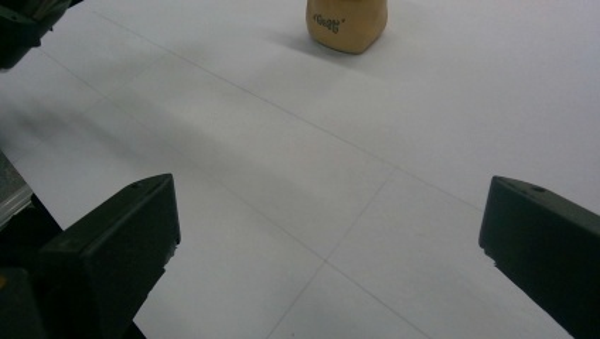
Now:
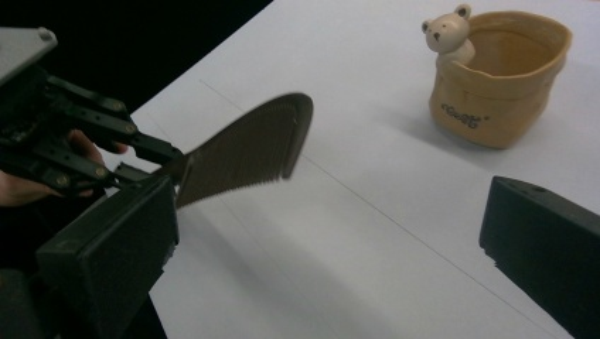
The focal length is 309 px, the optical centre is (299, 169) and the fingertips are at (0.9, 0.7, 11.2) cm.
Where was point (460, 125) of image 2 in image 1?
[327, 32]
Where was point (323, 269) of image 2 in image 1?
[214, 142]
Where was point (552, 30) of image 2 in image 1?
out of view
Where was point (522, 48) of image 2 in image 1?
out of view
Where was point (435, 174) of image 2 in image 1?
[309, 72]
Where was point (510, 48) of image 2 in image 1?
out of view
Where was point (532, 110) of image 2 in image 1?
[374, 15]
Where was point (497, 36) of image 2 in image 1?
out of view
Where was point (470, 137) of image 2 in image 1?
[336, 45]
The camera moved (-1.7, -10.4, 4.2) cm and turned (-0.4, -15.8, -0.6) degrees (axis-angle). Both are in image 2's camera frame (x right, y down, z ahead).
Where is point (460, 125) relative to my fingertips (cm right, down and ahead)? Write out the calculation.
In image 1: (327, 32)
Lens distortion: small
Without the rotation = (327, 32) rotated by (0.4, 15.8, 0.6) degrees = (419, 21)
Parallax in y = 21 - 125 = -104 px
Pixels from centre = 21 - 169 = -148 px
Depth = (focal length * move down - pixels from centre * move ahead) / parallax = (309 * (-10.4) - (-148) * 4.2) / (-104) = (-3213.6 - (-621.6)) / (-104) = -2592 / (-104) = 24.9 cm
Right of the camera = (x - centre x) * depth / focal length = (460 - 299) * 24.9 / 309 = 13.0 cm
Down from the camera = (y - centre y) * depth / focal length = (125 - 169) * 24.9 / 309 = -3.5 cm
Offset = (right, down, depth) - fingertips = (13.0, -3.5, 24.9) - (0.9, 0.7, 11.2) = (12.1, -4.2, 13.7) cm
Is that point where the fingertips would close? no
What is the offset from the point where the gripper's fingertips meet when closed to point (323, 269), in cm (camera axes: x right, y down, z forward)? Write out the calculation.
In image 1: (214, 142)
Lens distortion: small
Without the rotation = (214, 142) rotated by (0.4, 15.8, 0.6) degrees = (302, 140)
Parallax in y = 140 - 269 = -129 px
Pixels from centre = 140 - 169 = -29 px
Depth = (focal length * move down - pixels from centre * move ahead) / parallax = (309 * (-10.4) - (-29) * 4.2) / (-129) = (-3213.6 - (-121.8)) / (-129) = -3091.8 / (-129) = 24.0 cm
Right of the camera = (x - centre x) * depth / focal length = (323 - 299) * 24.0 / 309 = 1.9 cm
Down from the camera = (y - centre y) * depth / focal length = (269 - 169) * 24.0 / 309 = 7.8 cm
Offset = (right, down, depth) - fingertips = (1.9, 7.8, 24.0) - (0.9, 0.7, 11.2) = (1.0, 7.1, 12.8) cm
Is that point where the fingertips would close? no
